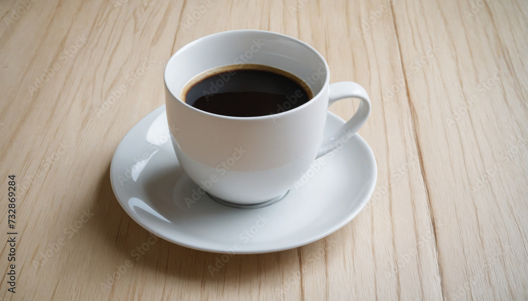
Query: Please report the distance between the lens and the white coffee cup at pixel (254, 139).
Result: Depth: 0.330 metres.
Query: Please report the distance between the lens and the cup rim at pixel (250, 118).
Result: Depth: 0.323 metres.
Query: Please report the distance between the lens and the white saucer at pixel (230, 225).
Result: Depth: 0.354 metres.
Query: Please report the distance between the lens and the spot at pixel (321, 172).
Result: Depth: 0.393 metres.
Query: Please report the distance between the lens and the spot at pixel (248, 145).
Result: Depth: 0.331 metres.
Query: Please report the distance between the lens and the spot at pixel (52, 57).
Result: Depth: 0.500 metres.
